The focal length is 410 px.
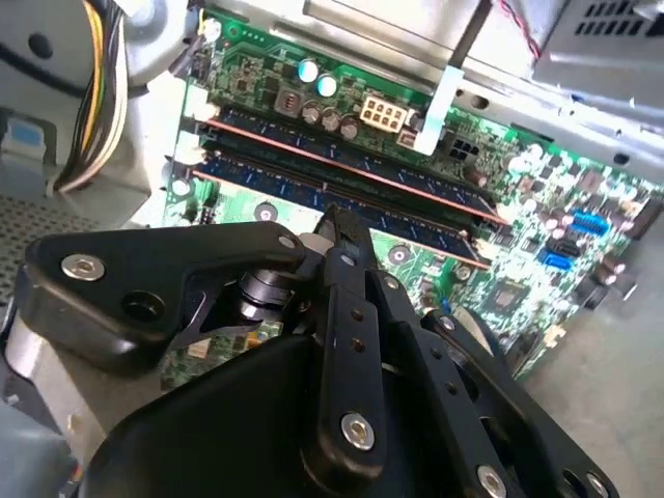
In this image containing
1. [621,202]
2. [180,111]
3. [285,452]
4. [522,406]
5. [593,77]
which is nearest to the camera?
[285,452]

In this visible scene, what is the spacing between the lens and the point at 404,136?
18.6 cm

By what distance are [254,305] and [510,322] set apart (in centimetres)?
19.5

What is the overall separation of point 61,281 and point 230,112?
0.415 ft

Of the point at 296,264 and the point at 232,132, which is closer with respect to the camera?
the point at 296,264

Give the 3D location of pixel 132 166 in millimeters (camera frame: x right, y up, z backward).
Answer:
(-100, 41, -205)

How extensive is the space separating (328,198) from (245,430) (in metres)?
0.14

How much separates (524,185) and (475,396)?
0.454 ft

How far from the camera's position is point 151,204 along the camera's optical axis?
0.21 m

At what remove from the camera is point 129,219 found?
186mm

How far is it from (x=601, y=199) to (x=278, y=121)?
6.66 inches

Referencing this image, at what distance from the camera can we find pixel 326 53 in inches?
7.19

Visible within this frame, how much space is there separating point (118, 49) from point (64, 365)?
160 millimetres

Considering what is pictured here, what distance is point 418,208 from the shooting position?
0.21m

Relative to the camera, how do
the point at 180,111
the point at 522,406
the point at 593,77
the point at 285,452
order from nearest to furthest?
the point at 285,452, the point at 522,406, the point at 593,77, the point at 180,111

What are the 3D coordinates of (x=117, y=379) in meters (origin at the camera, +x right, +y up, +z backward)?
(-0.034, -0.021, -0.065)

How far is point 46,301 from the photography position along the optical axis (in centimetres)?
6.2

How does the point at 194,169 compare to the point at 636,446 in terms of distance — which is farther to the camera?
the point at 636,446

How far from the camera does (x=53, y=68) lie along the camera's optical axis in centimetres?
18.3

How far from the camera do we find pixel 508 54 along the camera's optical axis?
0.631 ft

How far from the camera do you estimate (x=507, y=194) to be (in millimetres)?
209

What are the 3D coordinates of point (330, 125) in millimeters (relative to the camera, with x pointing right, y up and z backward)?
(0, 53, -177)
